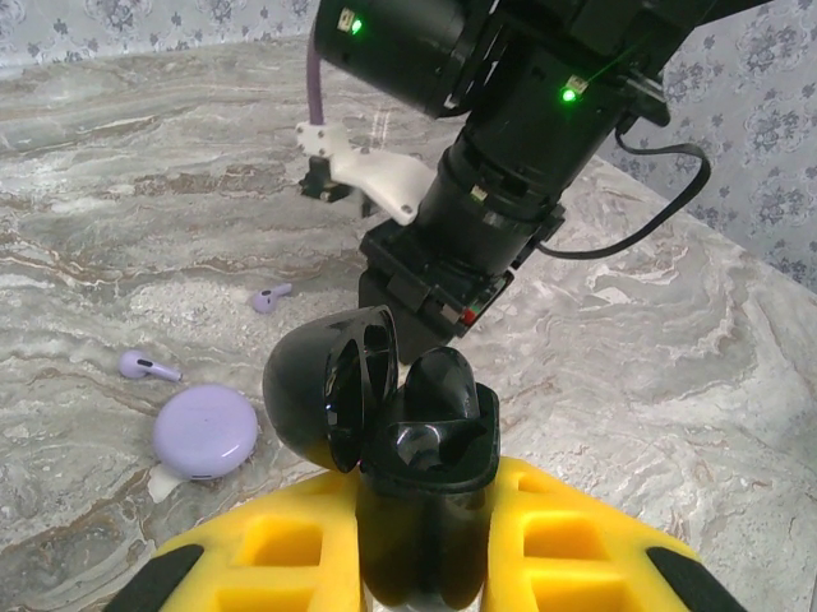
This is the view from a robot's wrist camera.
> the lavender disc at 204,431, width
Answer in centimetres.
About 5.0 centimetres, judging by the image.
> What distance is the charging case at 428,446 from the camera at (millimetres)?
Maybe 72 millimetres.
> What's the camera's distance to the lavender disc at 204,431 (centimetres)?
The lavender disc at 204,431 sits about 24.7 centimetres away.
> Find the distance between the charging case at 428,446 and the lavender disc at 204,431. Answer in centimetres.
I'd say 20.8 centimetres.
